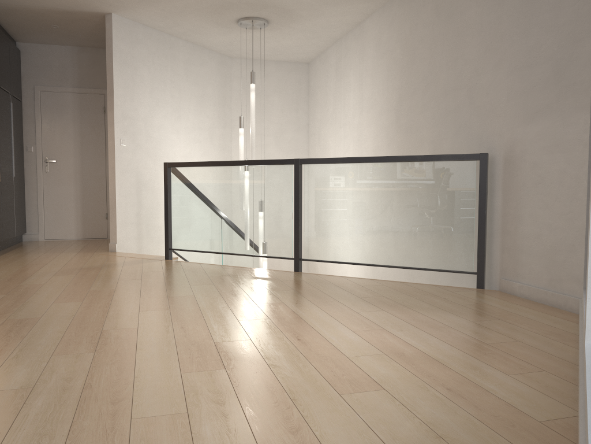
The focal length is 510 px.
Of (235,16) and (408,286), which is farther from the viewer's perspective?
(235,16)

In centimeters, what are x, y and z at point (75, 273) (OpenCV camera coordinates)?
(-191, 45, 444)

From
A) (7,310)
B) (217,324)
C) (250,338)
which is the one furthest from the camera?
(7,310)

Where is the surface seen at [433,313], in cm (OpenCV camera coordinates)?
(82, 55, 306)

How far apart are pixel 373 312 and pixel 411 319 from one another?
10.0 inches

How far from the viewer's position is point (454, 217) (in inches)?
153

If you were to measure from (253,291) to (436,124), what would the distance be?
2231 mm

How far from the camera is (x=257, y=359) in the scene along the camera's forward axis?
2229 millimetres

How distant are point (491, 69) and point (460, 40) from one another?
1.70ft

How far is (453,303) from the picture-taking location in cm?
333

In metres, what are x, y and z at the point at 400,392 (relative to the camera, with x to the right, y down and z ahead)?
(0.39, 0.62, 1.87)

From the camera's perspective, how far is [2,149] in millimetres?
5976

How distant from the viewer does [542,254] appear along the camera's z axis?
334 centimetres

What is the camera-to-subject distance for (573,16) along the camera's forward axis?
3061mm

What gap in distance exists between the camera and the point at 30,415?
1677mm

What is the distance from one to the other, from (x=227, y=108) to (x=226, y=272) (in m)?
3.84

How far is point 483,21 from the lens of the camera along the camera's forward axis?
12.7 ft

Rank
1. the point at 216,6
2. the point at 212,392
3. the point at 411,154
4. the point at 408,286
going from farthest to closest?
the point at 216,6, the point at 411,154, the point at 408,286, the point at 212,392

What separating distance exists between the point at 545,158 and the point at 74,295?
3.29 metres

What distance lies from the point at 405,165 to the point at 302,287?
127cm

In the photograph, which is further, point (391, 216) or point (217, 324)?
point (391, 216)

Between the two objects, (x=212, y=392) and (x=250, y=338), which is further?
(x=250, y=338)

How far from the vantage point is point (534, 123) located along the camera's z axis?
3387mm
